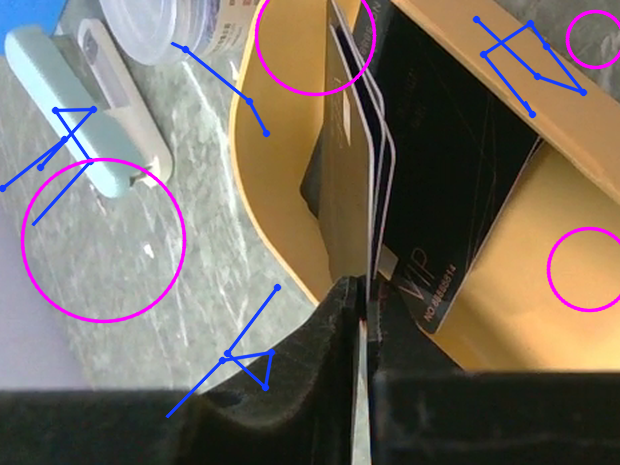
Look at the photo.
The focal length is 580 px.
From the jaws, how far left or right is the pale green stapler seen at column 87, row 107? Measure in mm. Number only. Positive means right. -158
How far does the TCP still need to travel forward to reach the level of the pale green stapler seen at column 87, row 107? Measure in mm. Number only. 165
